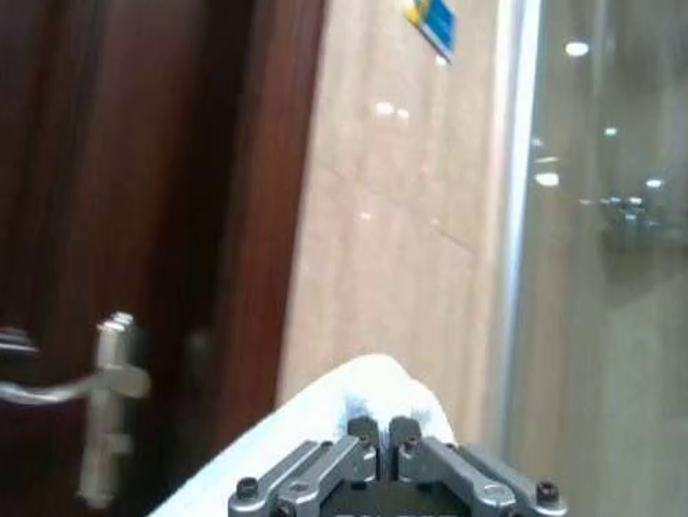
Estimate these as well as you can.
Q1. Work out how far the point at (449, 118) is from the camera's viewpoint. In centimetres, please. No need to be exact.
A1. approx. 76 centimetres

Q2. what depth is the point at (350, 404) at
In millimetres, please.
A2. approx. 194 millimetres

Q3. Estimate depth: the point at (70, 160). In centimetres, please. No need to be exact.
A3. approx. 46 centimetres

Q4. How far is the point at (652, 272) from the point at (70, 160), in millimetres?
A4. approx. 806 millimetres

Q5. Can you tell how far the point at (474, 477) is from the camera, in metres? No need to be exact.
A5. approx. 0.13 metres

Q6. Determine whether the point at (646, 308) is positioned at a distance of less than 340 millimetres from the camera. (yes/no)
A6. no

